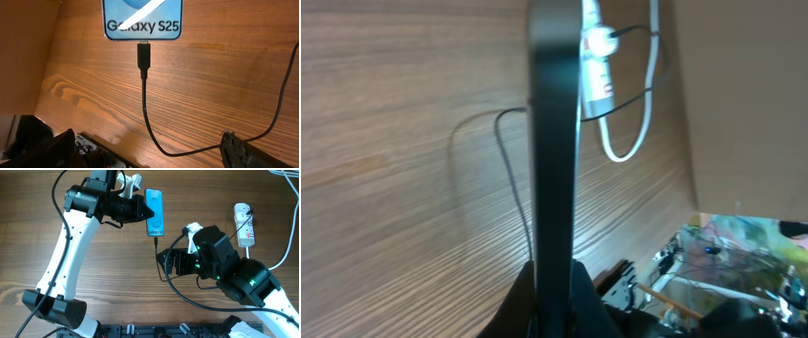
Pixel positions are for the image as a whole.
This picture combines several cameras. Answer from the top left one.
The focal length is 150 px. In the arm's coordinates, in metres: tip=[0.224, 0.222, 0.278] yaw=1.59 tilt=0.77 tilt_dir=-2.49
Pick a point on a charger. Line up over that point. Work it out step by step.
Charger: at (143, 59)
Spot straight below the gripper: (211, 118)
Error right in the image: about -0.023 m
Error up in the image: about 0.064 m
Image right, in the arm's axes = (cos(yaw), sin(yaw)) = (cos(1.59), sin(1.59)) = (-0.019, 1.000)
Image up, in the arm's axes = (-sin(yaw), cos(yaw)) = (-1.000, -0.019)
Move = error right * image right + error up * image up = -0.023 * (-0.019, 1.000) + 0.064 * (-1.000, -0.019) = (-0.064, -0.024) m
Target = tip + move = (0.224, 0.222) + (-0.064, -0.024) = (0.160, 0.198) m
Length of the move = sqrt((-0.064)^2 + (-0.024)^2) = 0.068 m
Lined up before the move (within 0.02 m)? 0.068 >= 0.02, so no
